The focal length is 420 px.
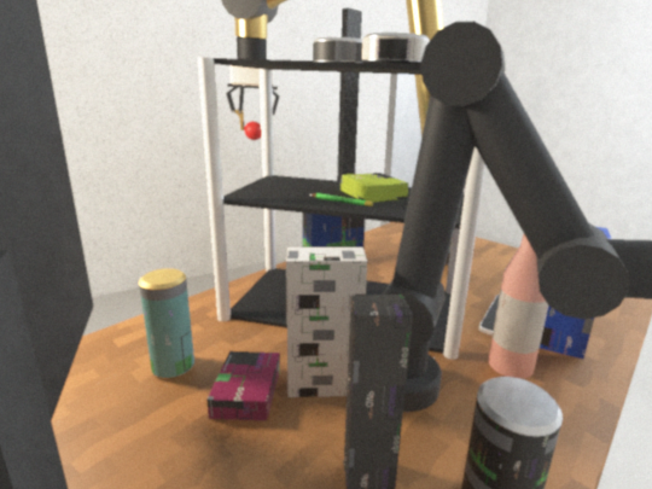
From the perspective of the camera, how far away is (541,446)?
31.5 cm

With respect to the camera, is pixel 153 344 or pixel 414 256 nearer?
pixel 414 256

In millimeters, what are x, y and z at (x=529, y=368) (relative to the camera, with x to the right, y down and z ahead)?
(272, 166, 547)

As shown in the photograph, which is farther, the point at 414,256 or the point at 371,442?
the point at 414,256

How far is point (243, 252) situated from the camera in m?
2.861

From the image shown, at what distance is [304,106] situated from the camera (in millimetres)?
2736

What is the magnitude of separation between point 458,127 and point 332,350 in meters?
0.285

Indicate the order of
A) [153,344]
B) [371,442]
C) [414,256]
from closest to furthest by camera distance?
[371,442] → [414,256] → [153,344]

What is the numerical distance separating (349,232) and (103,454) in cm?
42.0

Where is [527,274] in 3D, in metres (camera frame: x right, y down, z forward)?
(0.249, 0.038, 0.503)

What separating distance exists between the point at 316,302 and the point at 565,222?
0.863ft

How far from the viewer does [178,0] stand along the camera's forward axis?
7.187ft

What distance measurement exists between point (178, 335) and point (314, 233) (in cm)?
24.0

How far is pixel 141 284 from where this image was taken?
50.6cm

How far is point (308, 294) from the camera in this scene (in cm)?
46.7

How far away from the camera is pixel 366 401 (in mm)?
357

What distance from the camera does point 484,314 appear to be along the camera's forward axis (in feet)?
2.311

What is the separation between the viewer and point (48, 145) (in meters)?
0.377

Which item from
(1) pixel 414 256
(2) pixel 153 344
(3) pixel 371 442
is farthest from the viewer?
(2) pixel 153 344

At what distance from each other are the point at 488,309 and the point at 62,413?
62.0 cm

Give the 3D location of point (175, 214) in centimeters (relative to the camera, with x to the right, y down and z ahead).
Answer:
(-90.0, -18.2, 255.2)

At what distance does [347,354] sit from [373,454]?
0.437 feet
